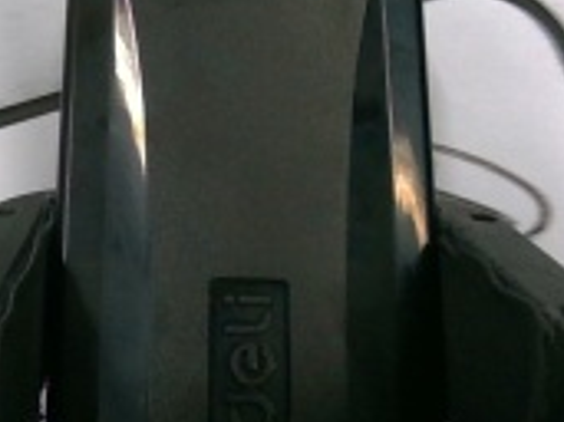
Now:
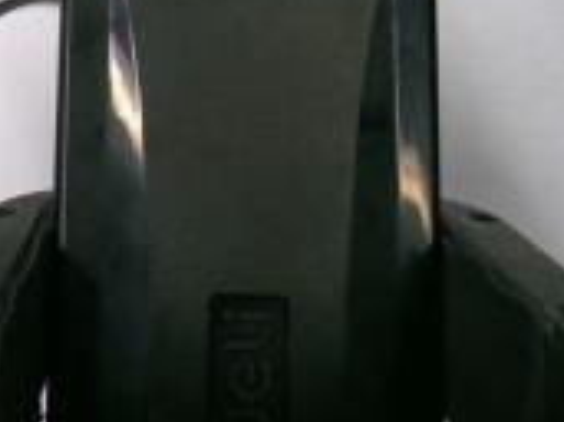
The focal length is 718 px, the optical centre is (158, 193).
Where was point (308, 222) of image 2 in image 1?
moved
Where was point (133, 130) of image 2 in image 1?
moved
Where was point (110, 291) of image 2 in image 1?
moved
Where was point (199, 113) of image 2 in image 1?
moved
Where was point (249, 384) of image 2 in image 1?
moved
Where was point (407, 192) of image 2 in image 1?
moved
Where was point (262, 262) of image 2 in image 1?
moved
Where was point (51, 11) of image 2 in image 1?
[497, 13]
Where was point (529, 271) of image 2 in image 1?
on the gripper
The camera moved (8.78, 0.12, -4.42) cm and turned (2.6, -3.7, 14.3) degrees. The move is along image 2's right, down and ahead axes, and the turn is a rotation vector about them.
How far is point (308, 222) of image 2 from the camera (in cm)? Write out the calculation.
In image 1: it moved, so can't triangulate
Depth by eye ≈ 8.0 cm
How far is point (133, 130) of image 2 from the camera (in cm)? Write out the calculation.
In image 1: it moved, so can't triangulate
Depth by eye ≈ 8.1 cm
